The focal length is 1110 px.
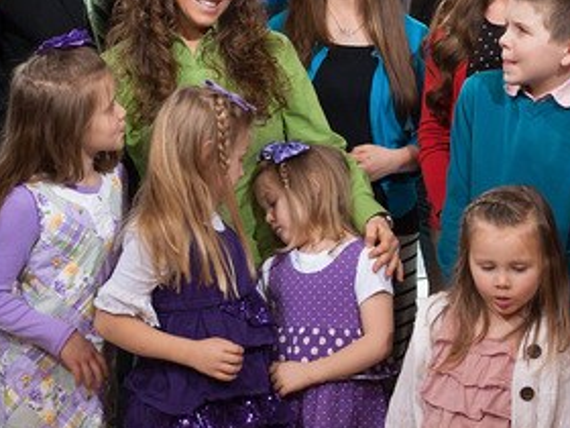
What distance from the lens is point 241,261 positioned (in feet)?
7.45

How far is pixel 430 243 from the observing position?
3136mm

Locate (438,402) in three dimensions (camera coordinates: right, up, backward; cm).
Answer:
(29, -36, -211)

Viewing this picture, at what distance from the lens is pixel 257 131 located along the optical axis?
2.52 meters

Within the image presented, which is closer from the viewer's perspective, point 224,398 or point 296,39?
point 224,398

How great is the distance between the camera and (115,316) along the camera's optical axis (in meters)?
2.21

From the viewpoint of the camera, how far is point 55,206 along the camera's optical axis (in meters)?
2.30

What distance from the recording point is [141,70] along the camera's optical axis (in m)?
2.45

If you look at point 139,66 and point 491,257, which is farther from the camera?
point 139,66

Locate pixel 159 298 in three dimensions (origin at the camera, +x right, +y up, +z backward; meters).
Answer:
(-0.24, -0.17, -2.24)

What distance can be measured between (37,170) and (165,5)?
47 cm

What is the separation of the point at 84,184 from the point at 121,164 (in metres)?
0.18

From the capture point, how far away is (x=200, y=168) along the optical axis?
2.22 meters

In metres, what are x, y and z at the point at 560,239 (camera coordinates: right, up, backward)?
(0.53, -0.05, -2.10)

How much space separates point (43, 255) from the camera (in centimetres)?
229

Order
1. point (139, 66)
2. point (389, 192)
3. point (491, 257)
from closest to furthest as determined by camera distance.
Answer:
point (491, 257) < point (139, 66) < point (389, 192)

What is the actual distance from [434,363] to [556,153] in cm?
49

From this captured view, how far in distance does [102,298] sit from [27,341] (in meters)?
0.23

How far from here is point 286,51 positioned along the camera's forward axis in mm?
2576

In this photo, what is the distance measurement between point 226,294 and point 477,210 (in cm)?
52

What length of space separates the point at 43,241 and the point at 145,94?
0.40 meters

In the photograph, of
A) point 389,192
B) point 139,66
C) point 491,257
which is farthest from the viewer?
point 389,192

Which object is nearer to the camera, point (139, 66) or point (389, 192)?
point (139, 66)
